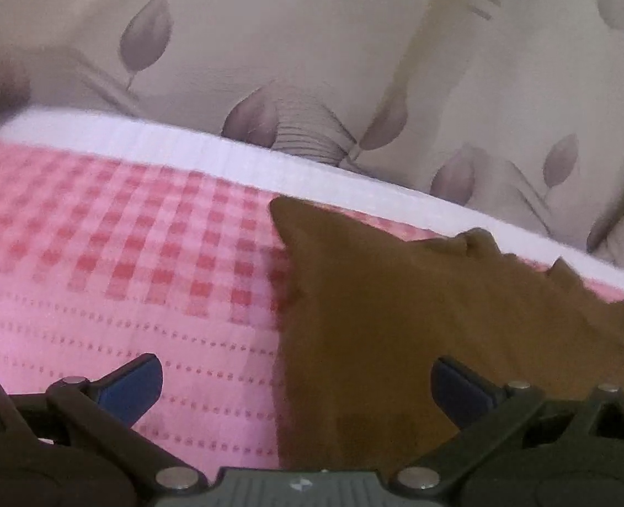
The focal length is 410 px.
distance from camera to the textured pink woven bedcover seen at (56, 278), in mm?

214 mm

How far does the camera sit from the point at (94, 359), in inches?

7.3 in

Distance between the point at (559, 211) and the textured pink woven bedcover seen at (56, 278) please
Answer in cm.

58.8 cm

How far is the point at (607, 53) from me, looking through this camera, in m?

0.358 m

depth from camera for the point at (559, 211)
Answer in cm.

50.2 cm

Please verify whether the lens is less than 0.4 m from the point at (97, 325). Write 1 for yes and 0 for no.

1

